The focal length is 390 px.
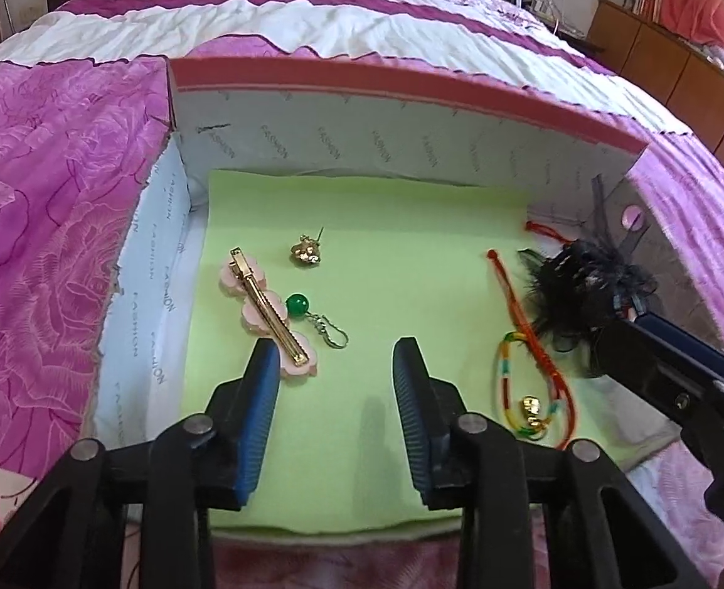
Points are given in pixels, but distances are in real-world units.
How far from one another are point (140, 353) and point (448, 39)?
2.016 ft

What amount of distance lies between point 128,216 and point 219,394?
0.075 m

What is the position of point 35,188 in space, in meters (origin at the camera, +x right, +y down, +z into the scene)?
(-0.178, -0.053, 0.148)

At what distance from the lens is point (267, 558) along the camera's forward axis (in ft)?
0.337

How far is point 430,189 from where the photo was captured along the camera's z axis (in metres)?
0.206

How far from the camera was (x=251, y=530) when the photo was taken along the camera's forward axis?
0.108 metres

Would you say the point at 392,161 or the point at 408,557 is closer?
the point at 408,557

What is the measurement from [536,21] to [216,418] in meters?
1.548

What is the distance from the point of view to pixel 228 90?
0.456 feet

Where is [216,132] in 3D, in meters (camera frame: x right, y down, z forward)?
(-0.066, -0.073, 0.156)

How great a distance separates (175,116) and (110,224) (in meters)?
0.067

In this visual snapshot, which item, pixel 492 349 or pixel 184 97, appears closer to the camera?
pixel 184 97

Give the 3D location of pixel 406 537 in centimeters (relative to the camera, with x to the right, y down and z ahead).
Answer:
(1.7, 8.7, 11.7)

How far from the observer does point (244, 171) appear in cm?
18.0

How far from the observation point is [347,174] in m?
0.193

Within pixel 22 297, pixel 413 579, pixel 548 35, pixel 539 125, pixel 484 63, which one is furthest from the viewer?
pixel 548 35

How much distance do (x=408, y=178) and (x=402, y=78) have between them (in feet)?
0.206

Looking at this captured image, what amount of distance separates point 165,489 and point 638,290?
21.1 centimetres

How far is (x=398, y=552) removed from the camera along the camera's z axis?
11.4 cm

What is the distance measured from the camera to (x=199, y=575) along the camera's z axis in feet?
0.139

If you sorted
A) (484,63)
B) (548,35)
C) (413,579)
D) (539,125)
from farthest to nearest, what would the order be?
(548,35), (484,63), (539,125), (413,579)

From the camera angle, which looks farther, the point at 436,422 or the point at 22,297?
the point at 22,297

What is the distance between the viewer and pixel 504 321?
18.3cm
